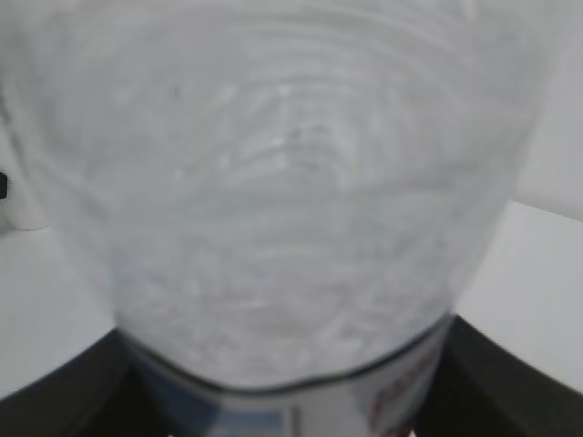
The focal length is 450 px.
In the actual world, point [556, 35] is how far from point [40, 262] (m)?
Roughly 0.46 metres.
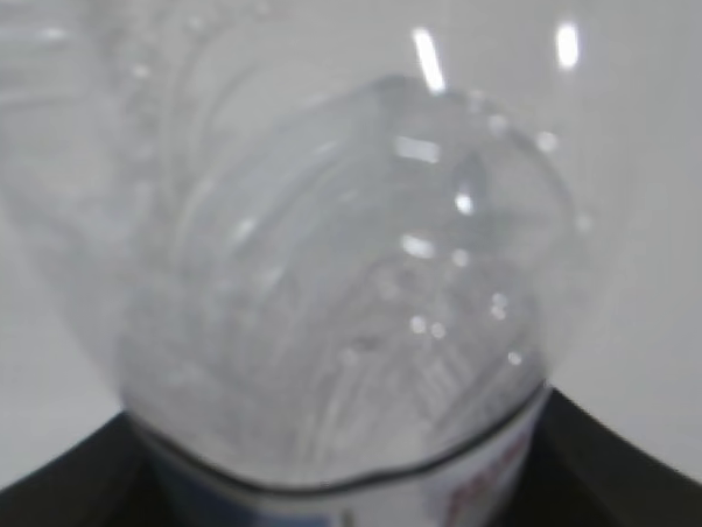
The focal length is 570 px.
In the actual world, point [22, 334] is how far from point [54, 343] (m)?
Roughly 0.03 metres.
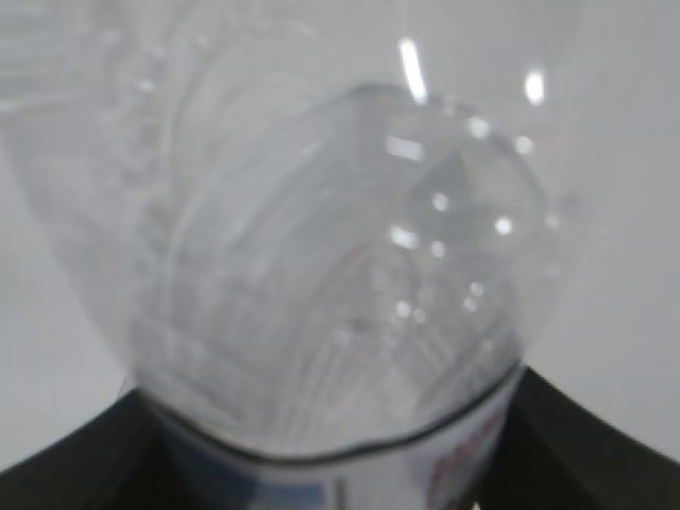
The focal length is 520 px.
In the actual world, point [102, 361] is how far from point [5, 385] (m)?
Roughly 0.09 metres.
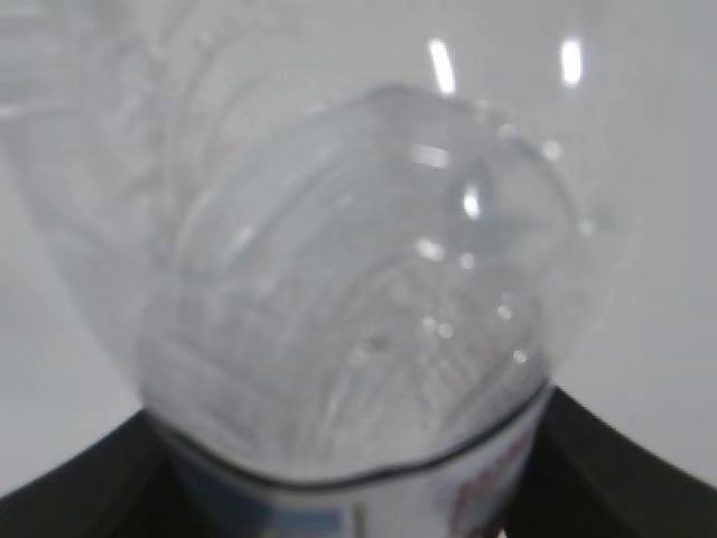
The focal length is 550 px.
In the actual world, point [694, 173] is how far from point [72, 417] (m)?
Roughly 0.35 metres.
